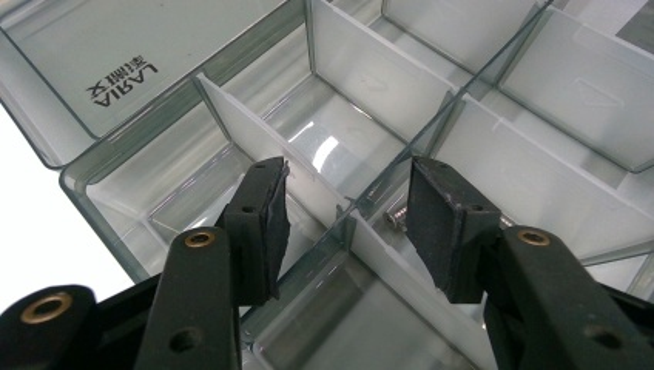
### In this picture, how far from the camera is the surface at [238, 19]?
I'd estimate 0.168 meters.

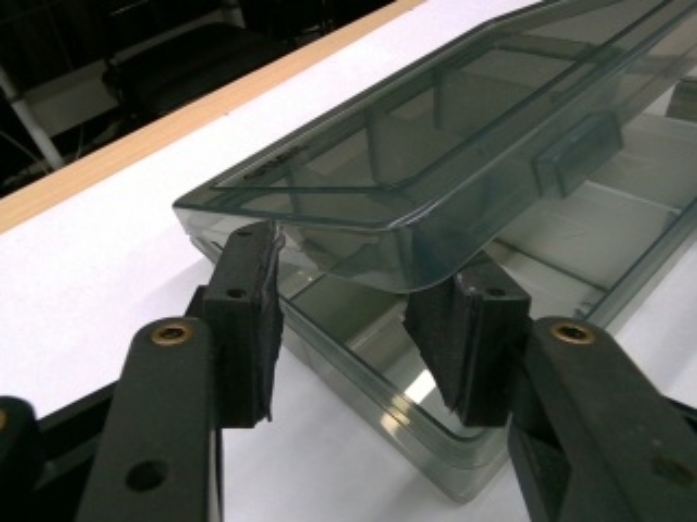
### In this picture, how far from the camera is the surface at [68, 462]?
I'd estimate 0.058 meters.

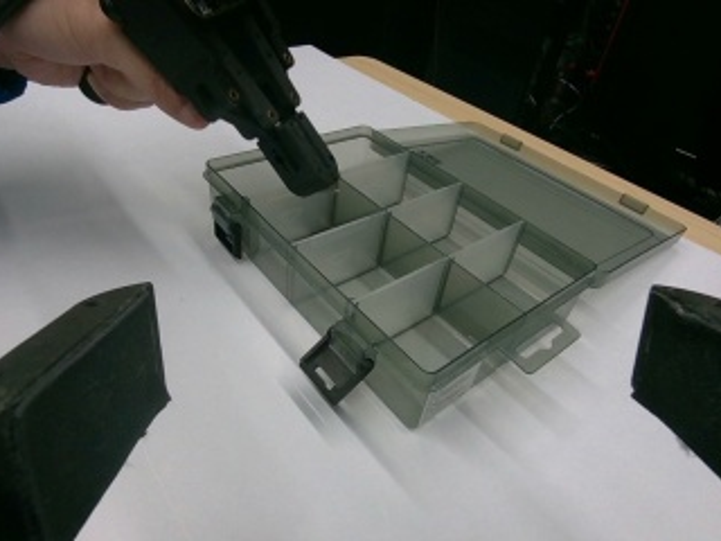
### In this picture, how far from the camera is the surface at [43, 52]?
I'd estimate 0.236 meters.

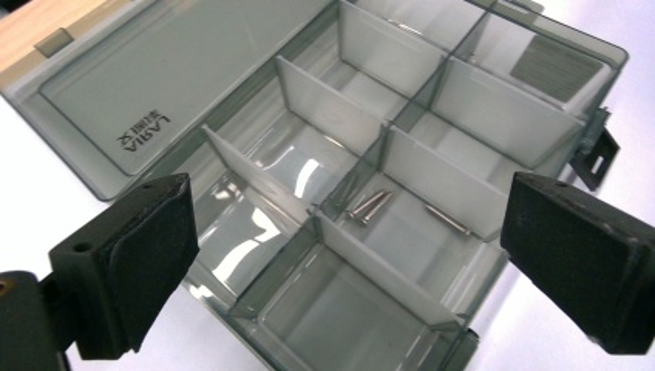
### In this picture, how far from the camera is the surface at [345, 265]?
I'd estimate 0.156 meters.

